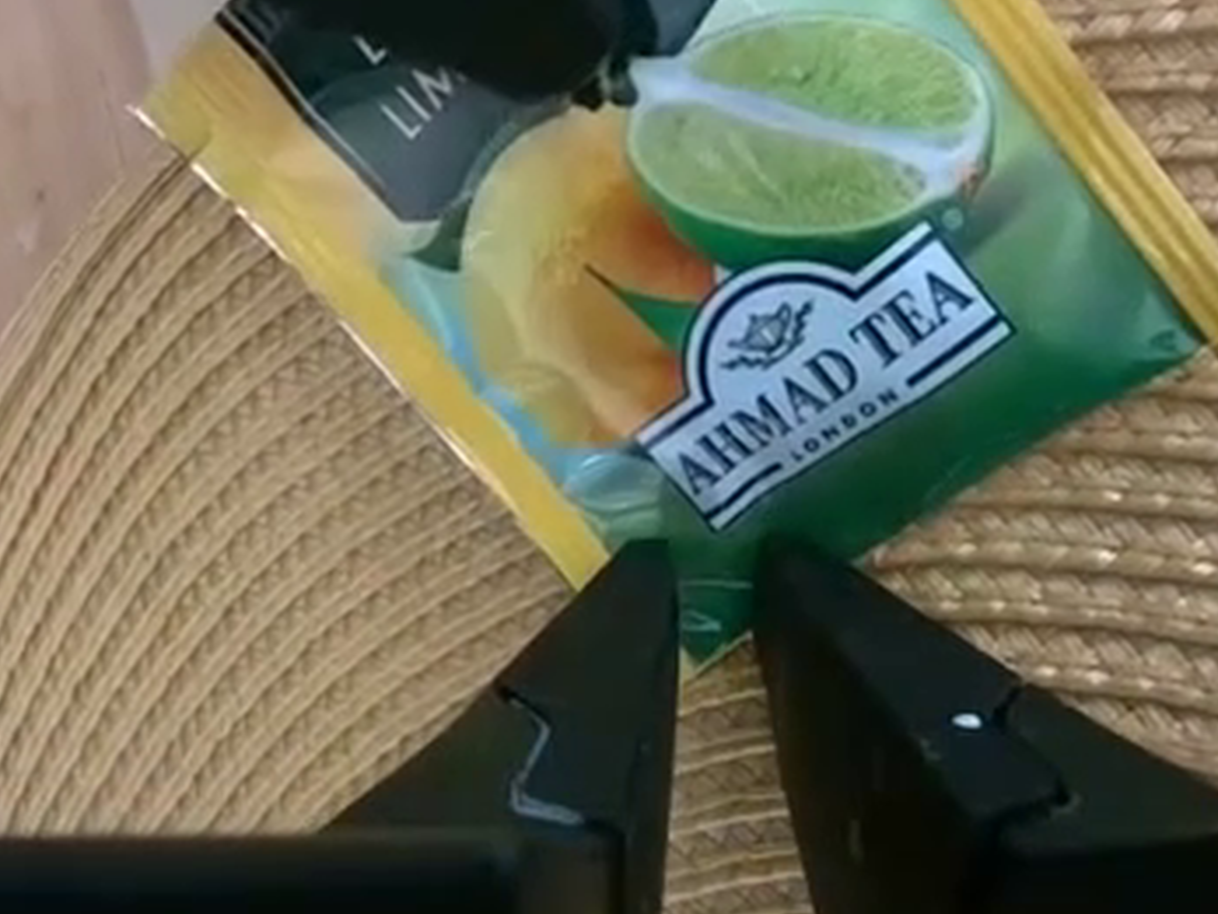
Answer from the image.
Prompt: Can u tell how long the brand logo seen at 824,344 is
(in m) Return JSON.
Response: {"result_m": 0.028}

Prompt: How wide does the hand have to open to take the brand logo seen at 824,344 (m)? Return JSON.
Response: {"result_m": 0.016}

Prompt: How far into the scene is the brand logo seen at 824,344, counting from the camera (m)? Return JSON.
Response: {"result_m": 0.089}

